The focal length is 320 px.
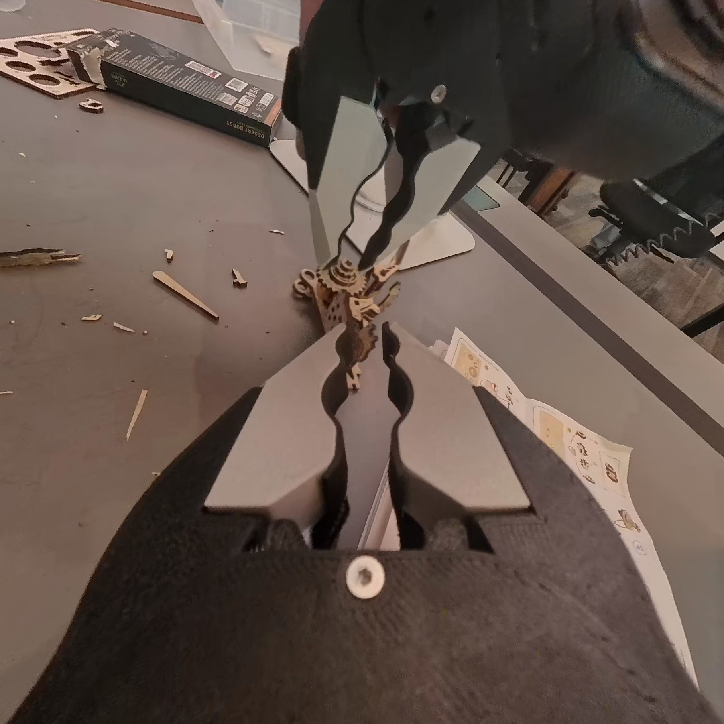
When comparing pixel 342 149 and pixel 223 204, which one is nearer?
pixel 342 149

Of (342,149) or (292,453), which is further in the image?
(342,149)

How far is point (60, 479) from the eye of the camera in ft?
0.470

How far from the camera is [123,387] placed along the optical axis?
17.2cm

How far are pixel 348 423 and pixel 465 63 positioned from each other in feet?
0.574

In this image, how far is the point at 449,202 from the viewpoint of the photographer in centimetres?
16.9

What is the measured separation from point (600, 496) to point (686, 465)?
0.444 ft

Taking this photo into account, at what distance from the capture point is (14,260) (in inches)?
7.38

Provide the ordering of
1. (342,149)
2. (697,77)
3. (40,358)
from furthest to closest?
(40,358) → (342,149) → (697,77)

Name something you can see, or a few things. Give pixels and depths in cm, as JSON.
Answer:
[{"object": "grey counter", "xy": [111, 204], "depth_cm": 24.1}, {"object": "wooden model", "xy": [347, 300], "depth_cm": 20.2}]

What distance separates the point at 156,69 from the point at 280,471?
0.445 m

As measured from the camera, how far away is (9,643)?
4.51 inches

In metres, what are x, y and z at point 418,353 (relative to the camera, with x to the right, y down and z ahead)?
(0.019, -0.003, 0.109)

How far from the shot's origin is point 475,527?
62 millimetres

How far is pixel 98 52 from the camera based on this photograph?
0.306 m

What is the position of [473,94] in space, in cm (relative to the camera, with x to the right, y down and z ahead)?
(4.3, -10.3, 12.0)

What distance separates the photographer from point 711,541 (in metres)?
0.233

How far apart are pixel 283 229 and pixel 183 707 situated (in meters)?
0.299
